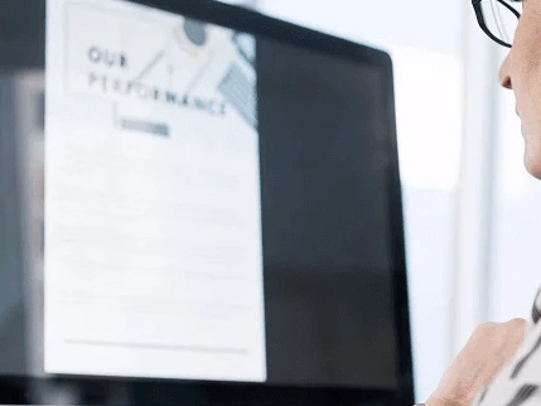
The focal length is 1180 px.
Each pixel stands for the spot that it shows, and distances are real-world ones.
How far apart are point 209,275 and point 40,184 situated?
0.19 meters

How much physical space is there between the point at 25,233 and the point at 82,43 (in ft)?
0.62

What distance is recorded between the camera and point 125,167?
109 centimetres

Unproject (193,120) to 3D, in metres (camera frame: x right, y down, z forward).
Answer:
(-0.07, -0.08, 1.16)

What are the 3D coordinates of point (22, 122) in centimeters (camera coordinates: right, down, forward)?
(-22, -7, 105)

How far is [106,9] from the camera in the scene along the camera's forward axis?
1127mm

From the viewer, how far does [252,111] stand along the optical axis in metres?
1.21

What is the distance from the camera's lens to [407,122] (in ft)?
9.56

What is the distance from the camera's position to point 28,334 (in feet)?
3.33

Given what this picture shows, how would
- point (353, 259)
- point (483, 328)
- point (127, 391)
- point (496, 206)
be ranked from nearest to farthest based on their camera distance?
point (483, 328) < point (127, 391) < point (353, 259) < point (496, 206)

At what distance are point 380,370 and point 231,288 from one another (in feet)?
0.69

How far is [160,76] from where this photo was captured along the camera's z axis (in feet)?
3.76

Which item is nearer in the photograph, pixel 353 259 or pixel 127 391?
pixel 127 391

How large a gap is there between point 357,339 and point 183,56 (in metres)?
0.35

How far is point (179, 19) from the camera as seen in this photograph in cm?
118

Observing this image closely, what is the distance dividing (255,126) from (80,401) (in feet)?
1.13

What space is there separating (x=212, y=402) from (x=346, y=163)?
324 mm

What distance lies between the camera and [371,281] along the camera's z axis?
1.28 meters

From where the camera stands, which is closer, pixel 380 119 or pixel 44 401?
pixel 44 401

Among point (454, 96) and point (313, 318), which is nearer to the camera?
point (313, 318)

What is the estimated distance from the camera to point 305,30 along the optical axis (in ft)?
4.22

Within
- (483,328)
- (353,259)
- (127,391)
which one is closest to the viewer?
(483,328)

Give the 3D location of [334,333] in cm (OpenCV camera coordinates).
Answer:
(7, 14, 123)
